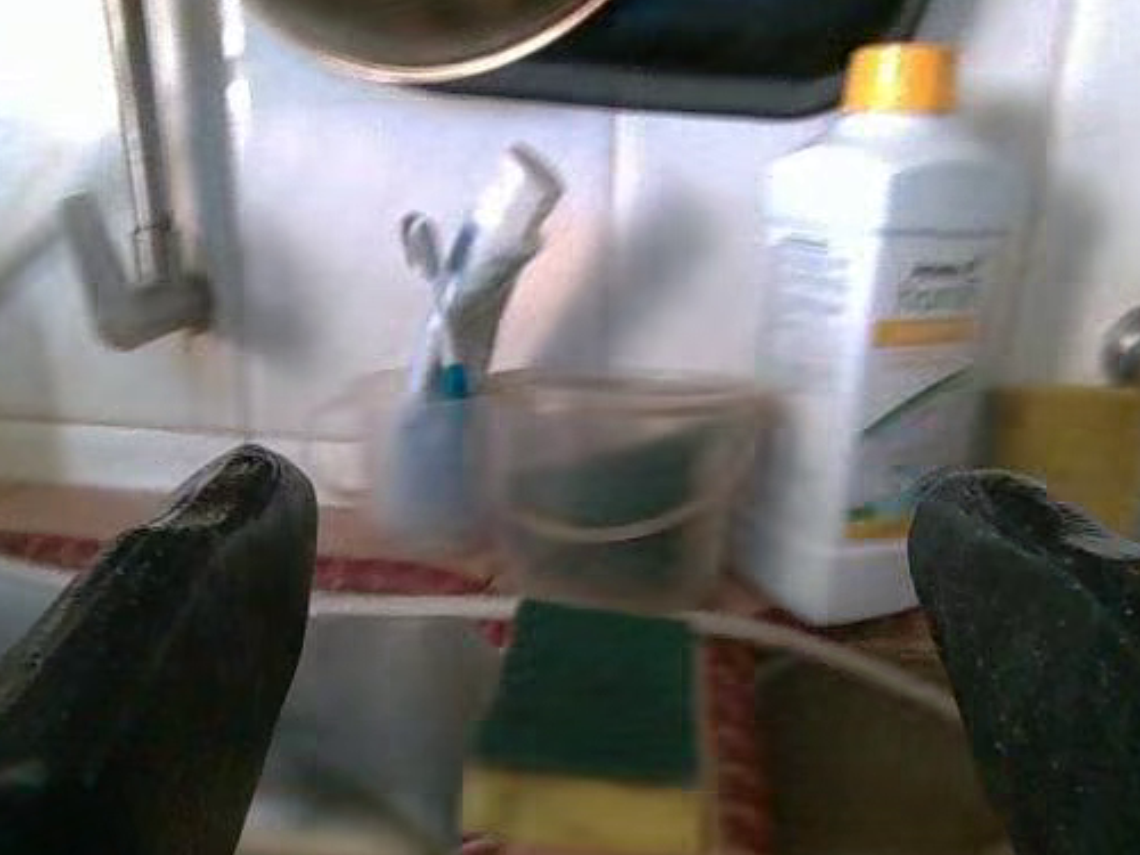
1. How wide does the hand have to open to take the sponge, in centimeters?
6.4
